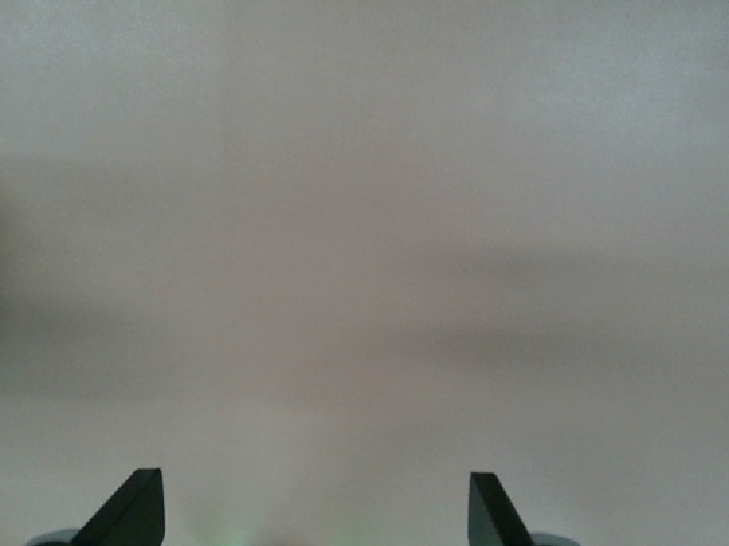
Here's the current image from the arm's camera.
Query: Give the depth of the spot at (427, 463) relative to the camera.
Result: 64.9 cm
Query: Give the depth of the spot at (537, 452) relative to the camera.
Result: 65.9 cm
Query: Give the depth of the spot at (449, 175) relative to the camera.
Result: 54.5 cm
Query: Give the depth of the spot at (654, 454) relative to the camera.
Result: 67.5 cm
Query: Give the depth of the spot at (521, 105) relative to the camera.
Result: 53.1 cm
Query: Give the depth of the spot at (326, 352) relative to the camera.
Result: 59.2 cm
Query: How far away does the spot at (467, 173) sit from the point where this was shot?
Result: 54.6 cm
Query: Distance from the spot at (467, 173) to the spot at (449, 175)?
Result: 2.0 cm
